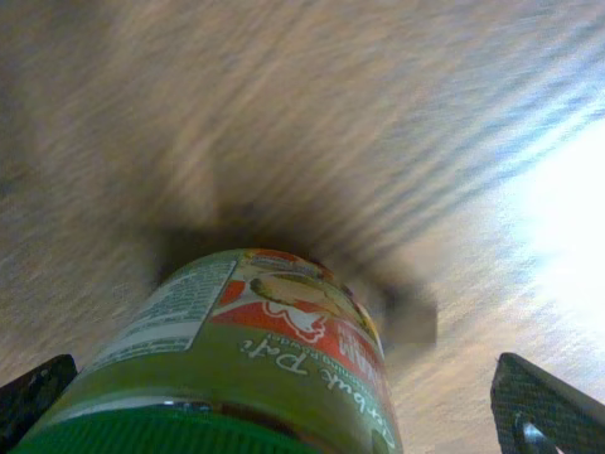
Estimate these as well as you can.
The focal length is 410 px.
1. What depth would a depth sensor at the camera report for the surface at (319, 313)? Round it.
The depth at the surface at (319, 313) is 8 cm.
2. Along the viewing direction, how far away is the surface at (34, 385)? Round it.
The camera is separated from the surface at (34, 385) by 8 cm.
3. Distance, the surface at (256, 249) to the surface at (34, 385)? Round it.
The direct distance between the surface at (256, 249) and the surface at (34, 385) works out to 5 cm.
